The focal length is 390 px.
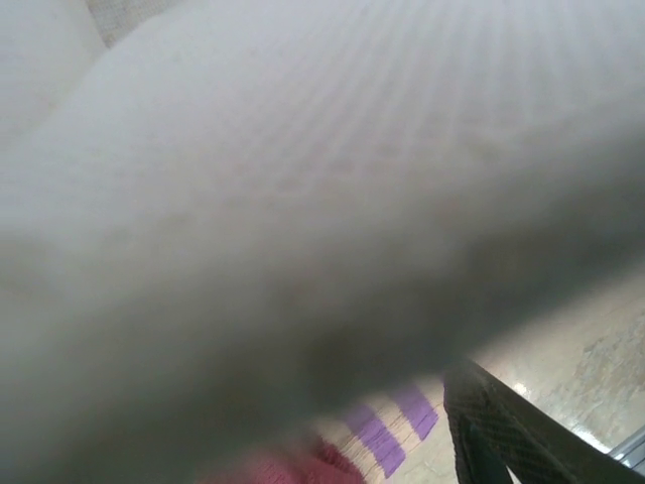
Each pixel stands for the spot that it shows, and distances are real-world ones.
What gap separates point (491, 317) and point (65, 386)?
176 millimetres

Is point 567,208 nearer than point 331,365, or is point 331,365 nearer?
point 331,365

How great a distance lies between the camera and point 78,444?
121 millimetres

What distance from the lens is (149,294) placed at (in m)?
0.12

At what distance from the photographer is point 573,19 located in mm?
154

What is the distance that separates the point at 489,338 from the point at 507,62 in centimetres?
12.6

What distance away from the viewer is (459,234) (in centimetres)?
16.8

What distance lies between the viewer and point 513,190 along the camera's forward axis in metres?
0.17

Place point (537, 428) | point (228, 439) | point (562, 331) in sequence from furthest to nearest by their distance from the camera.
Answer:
point (562, 331) > point (228, 439) > point (537, 428)

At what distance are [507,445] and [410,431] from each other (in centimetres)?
12.4

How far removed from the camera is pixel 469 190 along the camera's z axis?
164mm

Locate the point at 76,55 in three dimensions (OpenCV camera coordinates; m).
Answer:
(-0.055, -0.041, 0.087)

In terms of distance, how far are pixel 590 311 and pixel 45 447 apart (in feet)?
0.84

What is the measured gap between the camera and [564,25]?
0.15 m

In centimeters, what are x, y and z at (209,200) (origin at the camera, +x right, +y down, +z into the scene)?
(-3.4, -1.2, 12.3)

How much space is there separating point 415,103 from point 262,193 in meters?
0.07

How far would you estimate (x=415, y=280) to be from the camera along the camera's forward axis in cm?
16.5

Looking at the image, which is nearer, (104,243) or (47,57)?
(47,57)

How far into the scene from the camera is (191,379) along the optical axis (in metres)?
0.13

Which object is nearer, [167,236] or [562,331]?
[167,236]

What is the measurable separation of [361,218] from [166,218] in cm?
6.8

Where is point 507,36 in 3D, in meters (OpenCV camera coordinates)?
(0.071, -0.077, 0.147)

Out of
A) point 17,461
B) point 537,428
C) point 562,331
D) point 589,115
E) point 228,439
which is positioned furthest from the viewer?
point 562,331
